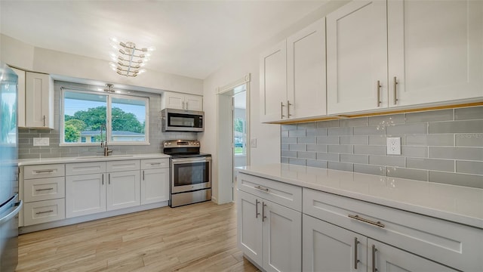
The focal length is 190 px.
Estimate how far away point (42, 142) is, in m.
2.959
